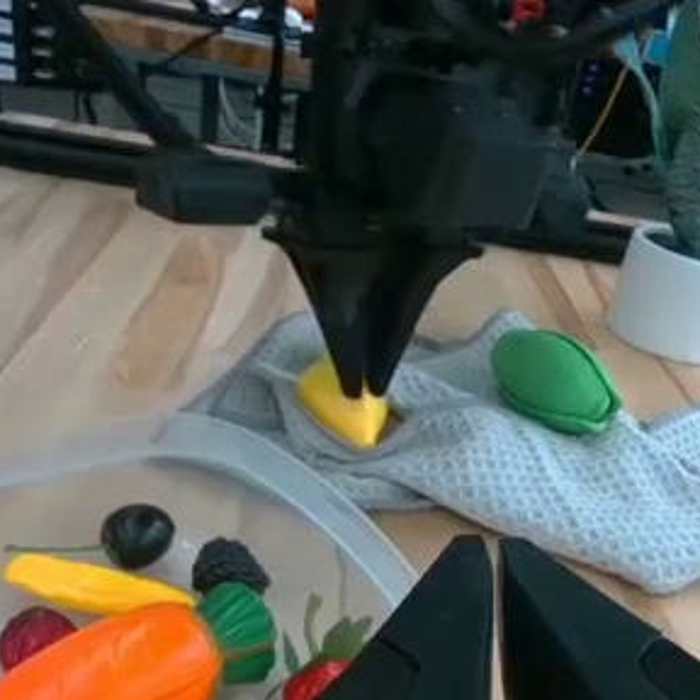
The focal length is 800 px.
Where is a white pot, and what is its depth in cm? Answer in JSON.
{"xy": [686, 295], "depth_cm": 55.3}
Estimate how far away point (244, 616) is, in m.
0.228
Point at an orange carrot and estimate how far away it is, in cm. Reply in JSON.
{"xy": [117, 681], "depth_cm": 19.5}
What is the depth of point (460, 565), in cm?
9.4
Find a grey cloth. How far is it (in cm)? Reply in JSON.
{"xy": [652, 499], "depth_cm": 37.9}
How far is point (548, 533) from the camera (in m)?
0.345
